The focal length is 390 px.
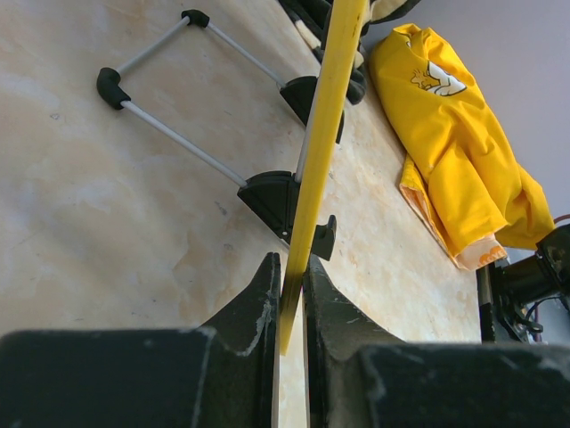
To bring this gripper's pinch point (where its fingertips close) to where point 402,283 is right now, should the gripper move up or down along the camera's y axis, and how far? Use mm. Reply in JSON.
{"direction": "down", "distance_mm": 46}

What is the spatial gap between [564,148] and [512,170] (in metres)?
0.321

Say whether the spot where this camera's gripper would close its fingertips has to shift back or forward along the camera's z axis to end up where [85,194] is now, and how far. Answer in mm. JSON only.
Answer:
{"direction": "forward", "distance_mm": 27}

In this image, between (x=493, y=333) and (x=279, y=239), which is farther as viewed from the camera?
(x=493, y=333)

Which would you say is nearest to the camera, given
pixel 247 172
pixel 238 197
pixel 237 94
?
pixel 238 197

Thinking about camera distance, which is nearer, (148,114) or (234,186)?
(148,114)

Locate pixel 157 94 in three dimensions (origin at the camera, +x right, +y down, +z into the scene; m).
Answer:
(-0.081, -0.075, 0.244)

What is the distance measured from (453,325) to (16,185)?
0.397 meters

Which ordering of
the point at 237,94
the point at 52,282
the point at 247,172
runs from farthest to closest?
1. the point at 237,94
2. the point at 247,172
3. the point at 52,282

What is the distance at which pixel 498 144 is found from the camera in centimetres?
54.5

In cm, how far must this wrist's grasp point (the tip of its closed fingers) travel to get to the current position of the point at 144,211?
8.9

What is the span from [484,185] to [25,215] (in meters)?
0.563

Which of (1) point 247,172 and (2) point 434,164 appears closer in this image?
(1) point 247,172

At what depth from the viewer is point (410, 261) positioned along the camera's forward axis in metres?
0.399

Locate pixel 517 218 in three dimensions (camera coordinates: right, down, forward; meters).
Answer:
(0.352, 0.007, 0.574)

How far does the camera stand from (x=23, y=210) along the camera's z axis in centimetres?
15.4

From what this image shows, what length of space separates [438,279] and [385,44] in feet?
1.219

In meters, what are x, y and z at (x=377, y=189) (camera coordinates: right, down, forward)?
(0.103, -0.027, 0.429)

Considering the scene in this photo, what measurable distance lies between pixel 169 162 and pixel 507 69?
0.750m

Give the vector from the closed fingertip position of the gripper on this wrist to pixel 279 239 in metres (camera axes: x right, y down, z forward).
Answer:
(-0.007, -0.002, 0.111)

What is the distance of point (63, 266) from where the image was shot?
0.155 m

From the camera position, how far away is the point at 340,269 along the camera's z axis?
0.297 meters

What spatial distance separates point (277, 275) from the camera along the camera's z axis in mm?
125

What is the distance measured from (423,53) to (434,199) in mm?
215

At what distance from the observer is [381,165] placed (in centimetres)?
47.7

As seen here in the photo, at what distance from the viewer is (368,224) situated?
1.212 ft

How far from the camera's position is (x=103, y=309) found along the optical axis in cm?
15.8
